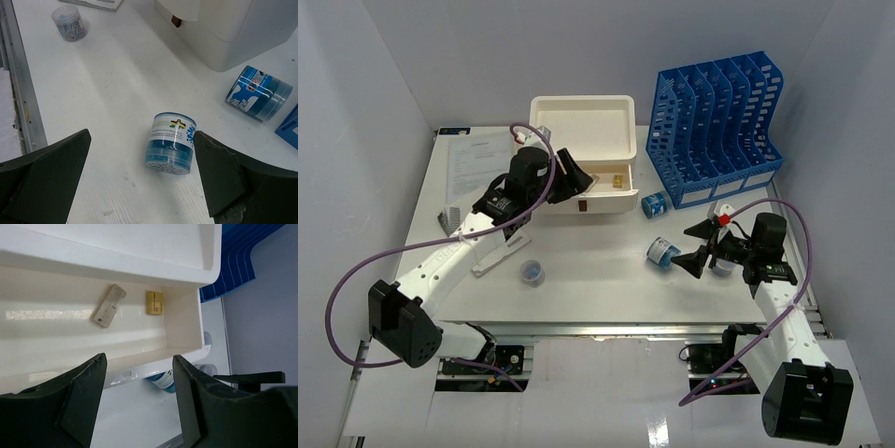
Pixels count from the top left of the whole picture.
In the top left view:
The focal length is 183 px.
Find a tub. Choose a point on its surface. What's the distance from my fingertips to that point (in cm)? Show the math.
Where the fingertips would meet: at (141, 135), depth ≈ 14.9 cm
Tub: at (171, 142), depth ≈ 23.2 cm
Forward = object depth - fingertip depth = 23.2 - 14.9 = 8.3 cm
Right of the fingertips ≈ 3.5 cm
Down from the fingertips ≈ 1.9 cm
Straight-line distance = √(forward² + right² + down²) = √(8.3² + 3.5² + 1.9²) = 9.2 cm
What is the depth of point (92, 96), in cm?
35.2
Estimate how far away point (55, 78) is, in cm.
37.9
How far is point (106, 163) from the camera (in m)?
0.291
